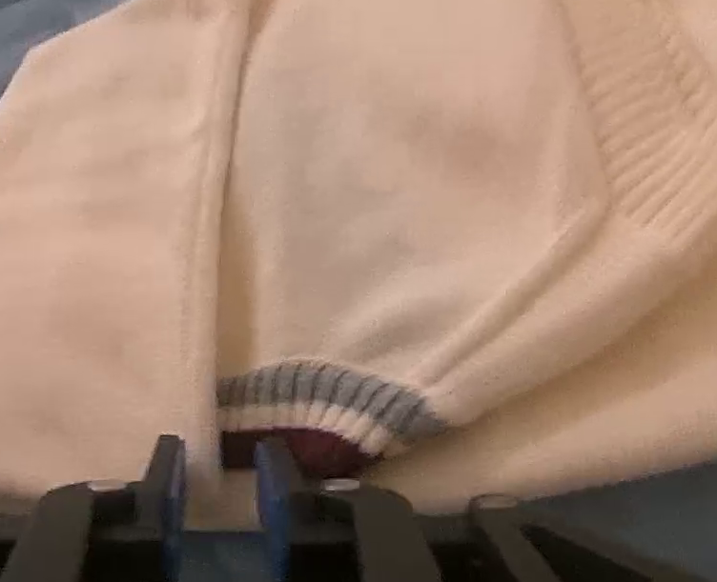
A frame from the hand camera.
Estimate, in the real 3D scene, the distance from the striped cuff at 321,397 to pixel 234,513. In centimeters, please.
=> 3.2 cm.
how far away is the striped cuff at 321,397 from the camera in this shot
In centimeters, please.
=> 15.5 cm.
What's the z-distance of pixel 234,513 from the camera, in centimeters?
=> 14.9 cm.
